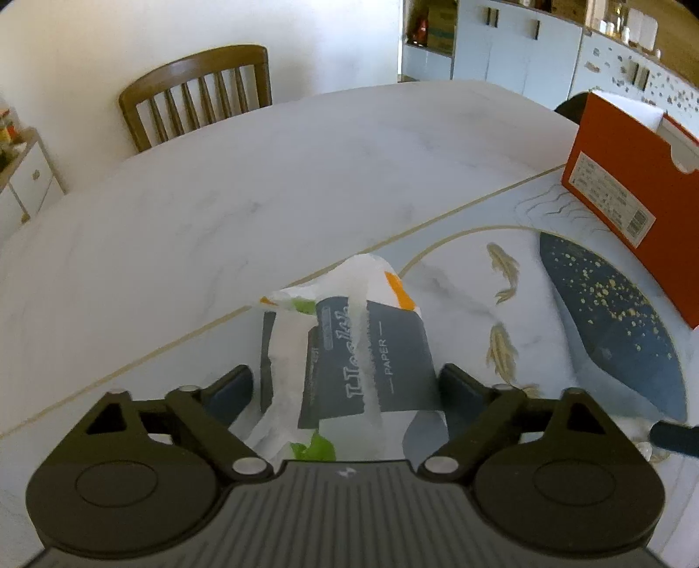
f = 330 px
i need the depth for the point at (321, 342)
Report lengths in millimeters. I'd say 111 millimeters.
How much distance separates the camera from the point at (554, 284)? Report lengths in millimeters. It's roughly 195 millimeters from the lens.
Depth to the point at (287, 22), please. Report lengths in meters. 0.758 meters, roughly.
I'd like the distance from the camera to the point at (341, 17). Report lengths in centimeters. It's roughly 81.6 centimeters from the lens.
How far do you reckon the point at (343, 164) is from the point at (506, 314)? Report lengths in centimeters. roughly 19.2 centimeters
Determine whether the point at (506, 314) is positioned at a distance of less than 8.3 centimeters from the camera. No.
